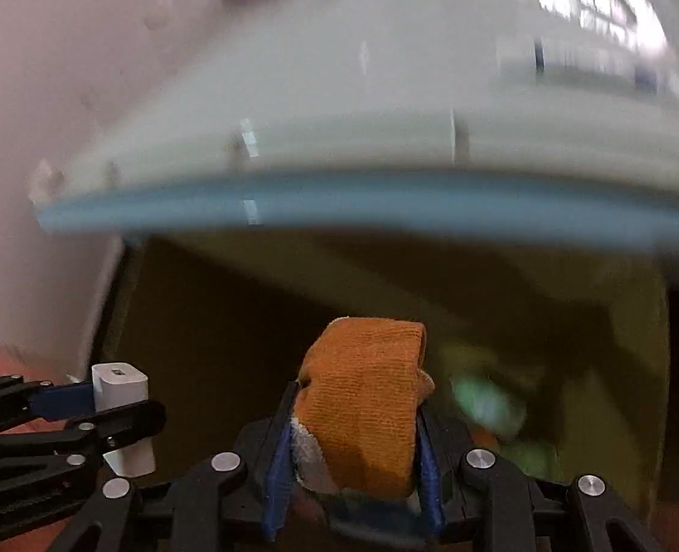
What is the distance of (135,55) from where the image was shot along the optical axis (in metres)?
0.330

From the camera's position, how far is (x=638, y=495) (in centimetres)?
12.2

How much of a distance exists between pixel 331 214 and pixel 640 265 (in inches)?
7.26

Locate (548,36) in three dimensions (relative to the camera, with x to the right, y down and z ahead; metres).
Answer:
(0.122, -0.147, 0.163)

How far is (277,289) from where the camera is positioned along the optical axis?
352 millimetres

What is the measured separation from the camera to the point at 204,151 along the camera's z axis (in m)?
0.203

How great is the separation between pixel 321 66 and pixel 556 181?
150mm

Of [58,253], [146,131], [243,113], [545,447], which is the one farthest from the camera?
[58,253]

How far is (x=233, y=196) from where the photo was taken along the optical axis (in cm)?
18.5

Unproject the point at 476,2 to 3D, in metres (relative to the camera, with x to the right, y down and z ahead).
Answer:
(0.090, -0.190, 0.192)

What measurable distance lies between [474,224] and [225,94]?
183 millimetres

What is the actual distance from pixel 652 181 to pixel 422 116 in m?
0.113

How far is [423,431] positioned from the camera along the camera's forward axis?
8.9cm

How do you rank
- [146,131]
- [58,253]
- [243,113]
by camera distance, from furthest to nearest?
1. [58,253]
2. [146,131]
3. [243,113]

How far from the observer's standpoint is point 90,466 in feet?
0.302

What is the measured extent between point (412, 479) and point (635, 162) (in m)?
0.160

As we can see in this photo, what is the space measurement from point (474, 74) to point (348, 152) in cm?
8.1

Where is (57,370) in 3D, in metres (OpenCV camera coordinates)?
(-0.485, 0.149, 0.485)

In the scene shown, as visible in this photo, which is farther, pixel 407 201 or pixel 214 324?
pixel 214 324

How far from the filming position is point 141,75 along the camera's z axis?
293 millimetres

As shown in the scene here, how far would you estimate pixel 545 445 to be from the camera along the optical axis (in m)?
0.316

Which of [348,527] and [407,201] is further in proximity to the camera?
[348,527]
